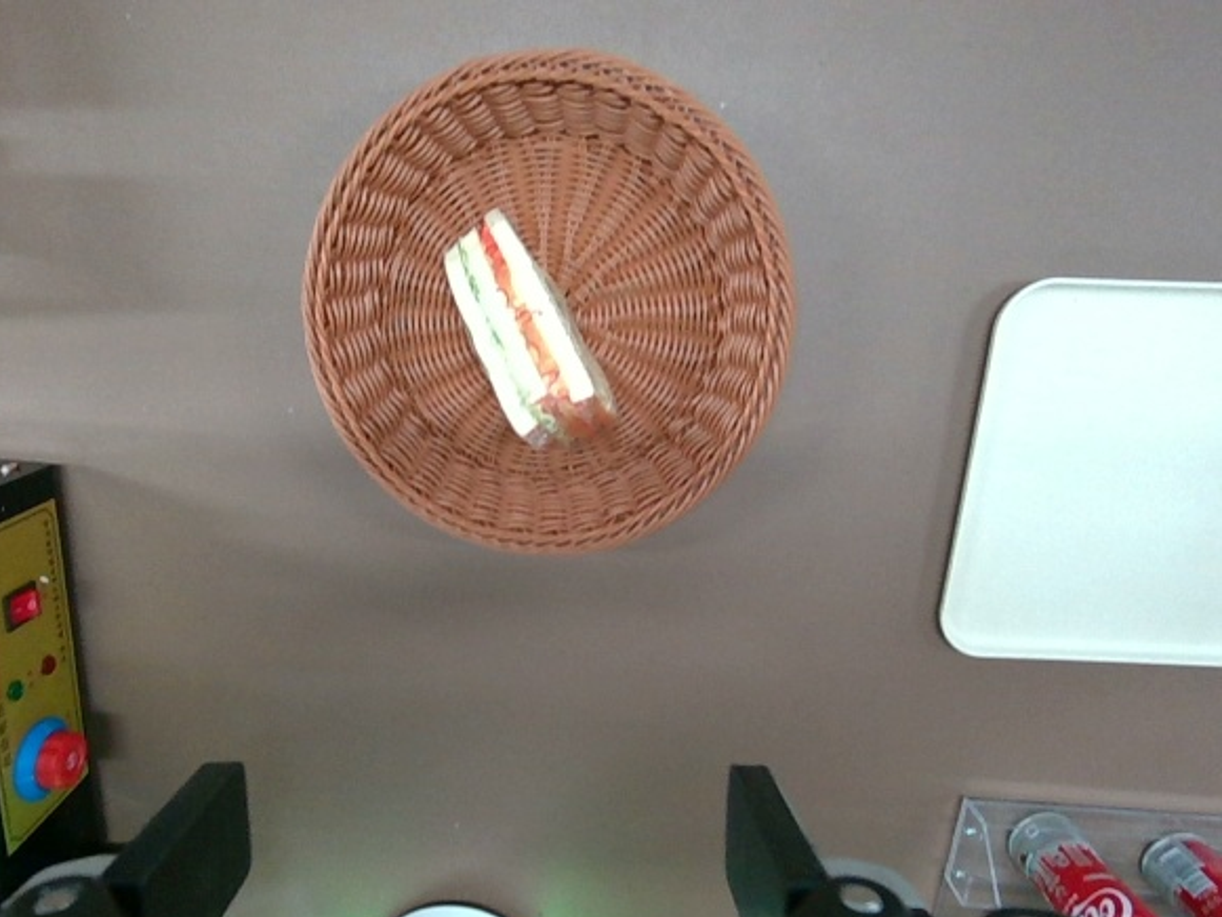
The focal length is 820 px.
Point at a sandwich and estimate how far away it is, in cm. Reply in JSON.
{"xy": [545, 379], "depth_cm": 43.5}
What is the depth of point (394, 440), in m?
0.534
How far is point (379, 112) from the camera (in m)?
0.508
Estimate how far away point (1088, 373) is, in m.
0.536
